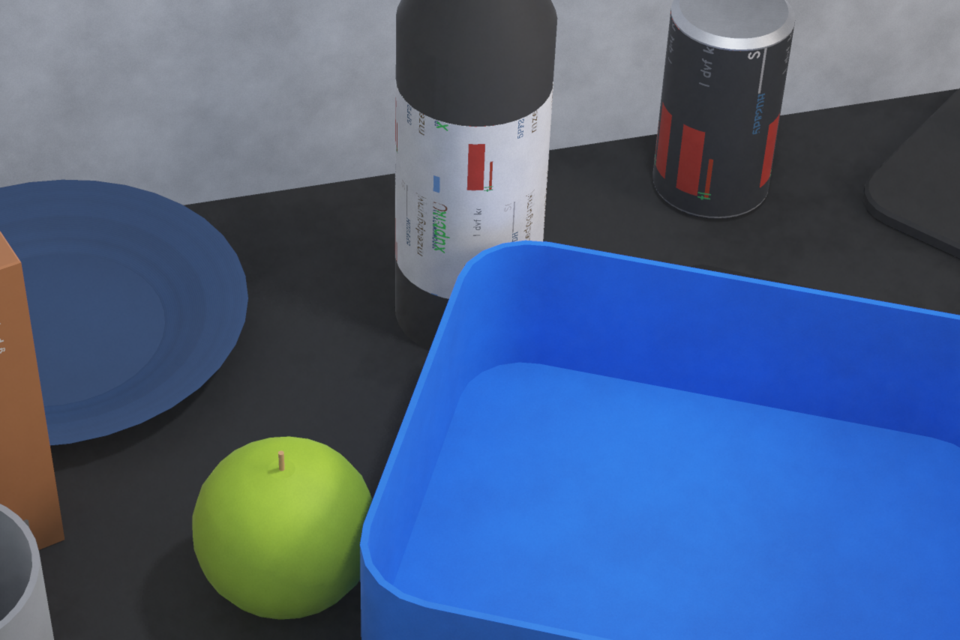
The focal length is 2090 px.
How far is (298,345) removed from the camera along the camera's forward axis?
3.555ft

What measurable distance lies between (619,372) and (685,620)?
160mm

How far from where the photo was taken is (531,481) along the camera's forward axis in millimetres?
1013

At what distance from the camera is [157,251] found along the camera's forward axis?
1119 mm

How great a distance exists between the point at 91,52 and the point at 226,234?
25.9cm

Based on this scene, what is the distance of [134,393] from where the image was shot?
1.040 metres

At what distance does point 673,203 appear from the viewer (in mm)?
1169

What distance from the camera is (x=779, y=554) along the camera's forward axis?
98.3cm

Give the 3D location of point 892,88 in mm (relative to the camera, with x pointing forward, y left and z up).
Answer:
(1558, -307, 173)

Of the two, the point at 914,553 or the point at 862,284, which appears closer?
the point at 914,553

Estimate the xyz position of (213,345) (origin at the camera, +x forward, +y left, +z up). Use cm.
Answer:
(105.7, 13.5, -1.3)

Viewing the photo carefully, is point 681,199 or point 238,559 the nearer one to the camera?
point 238,559

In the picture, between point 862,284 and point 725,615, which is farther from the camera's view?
point 862,284

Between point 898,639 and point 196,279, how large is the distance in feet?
1.337

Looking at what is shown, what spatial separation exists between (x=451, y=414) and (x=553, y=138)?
498 mm

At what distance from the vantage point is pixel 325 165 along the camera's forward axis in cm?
146.0

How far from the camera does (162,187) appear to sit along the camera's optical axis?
4.704 ft

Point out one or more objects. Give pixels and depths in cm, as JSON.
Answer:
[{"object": "can", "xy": [721, 103], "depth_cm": 111.1}]
